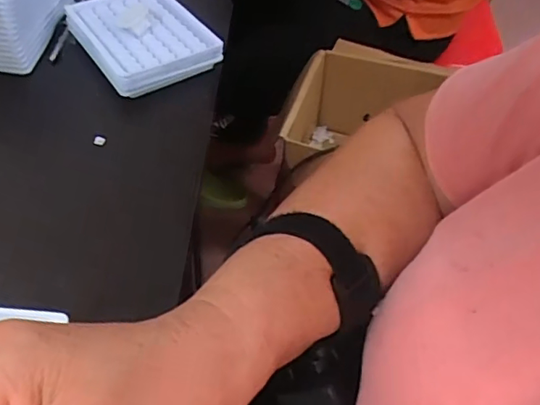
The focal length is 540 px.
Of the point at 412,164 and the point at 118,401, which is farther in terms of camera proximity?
the point at 412,164

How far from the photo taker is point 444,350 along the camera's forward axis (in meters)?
0.224

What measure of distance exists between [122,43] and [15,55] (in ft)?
0.302

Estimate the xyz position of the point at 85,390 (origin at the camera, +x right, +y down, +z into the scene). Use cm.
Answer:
(-5.5, 5.6, 15.9)

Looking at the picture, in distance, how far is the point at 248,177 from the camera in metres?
1.313

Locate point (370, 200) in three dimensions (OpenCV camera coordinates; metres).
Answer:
(0.053, -0.002, 0.298)

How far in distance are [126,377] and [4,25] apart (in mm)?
353

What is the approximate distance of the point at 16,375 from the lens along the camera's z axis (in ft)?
0.505

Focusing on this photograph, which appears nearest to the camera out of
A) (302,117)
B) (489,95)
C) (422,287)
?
(422,287)

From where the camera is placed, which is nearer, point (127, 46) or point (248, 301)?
point (248, 301)

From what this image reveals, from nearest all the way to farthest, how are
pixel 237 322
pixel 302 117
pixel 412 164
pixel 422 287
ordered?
pixel 237 322 → pixel 422 287 → pixel 412 164 → pixel 302 117

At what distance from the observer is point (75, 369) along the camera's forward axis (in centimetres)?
16.0

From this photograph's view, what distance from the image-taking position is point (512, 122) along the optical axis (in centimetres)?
26.4

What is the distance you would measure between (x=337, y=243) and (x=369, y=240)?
2.5 cm

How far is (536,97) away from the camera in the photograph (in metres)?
0.251

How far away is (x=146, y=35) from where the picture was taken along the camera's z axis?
0.445 metres

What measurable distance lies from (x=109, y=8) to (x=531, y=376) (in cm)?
43.1

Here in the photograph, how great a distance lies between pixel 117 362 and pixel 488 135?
0.207m

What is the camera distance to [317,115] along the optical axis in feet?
2.858

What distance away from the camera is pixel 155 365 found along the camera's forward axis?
0.176m

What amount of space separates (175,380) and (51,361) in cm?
4.0

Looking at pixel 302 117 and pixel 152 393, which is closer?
pixel 152 393

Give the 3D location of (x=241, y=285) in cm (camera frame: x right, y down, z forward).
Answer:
(-1.2, 3.4, 22.4)
